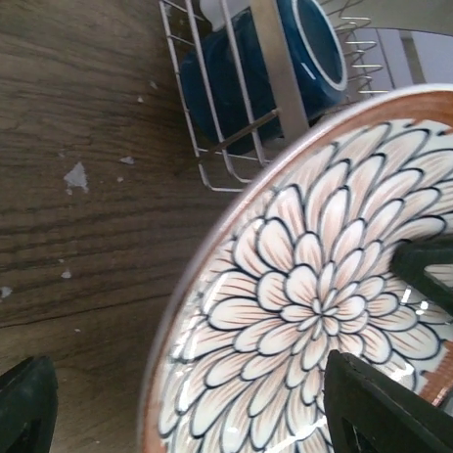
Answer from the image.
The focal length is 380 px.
For the quickest grab of the dark blue mug at 317,59, should the gripper parked at the left or right edge of the picture be used?
Answer:
right
Which edge of the dark blue mug at 317,59, right or left as the camera sees it, should a person grab to hold it at the end farthest from the gripper?
Answer:
right
